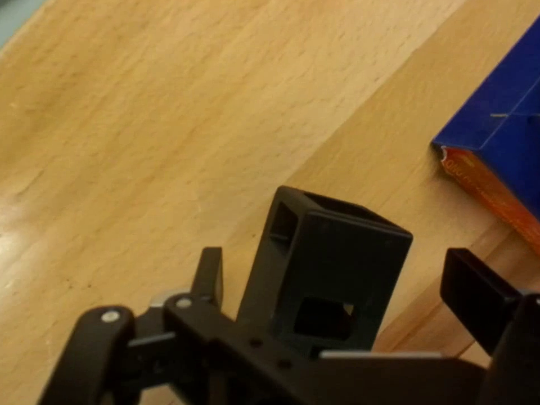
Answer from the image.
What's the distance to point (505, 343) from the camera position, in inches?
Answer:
3.7 in
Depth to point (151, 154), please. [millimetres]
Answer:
169 mm
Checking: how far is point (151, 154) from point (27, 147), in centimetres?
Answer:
4.7 cm
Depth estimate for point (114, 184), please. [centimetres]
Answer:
16.8 cm
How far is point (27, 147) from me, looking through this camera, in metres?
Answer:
0.157 m
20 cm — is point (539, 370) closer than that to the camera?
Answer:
Yes
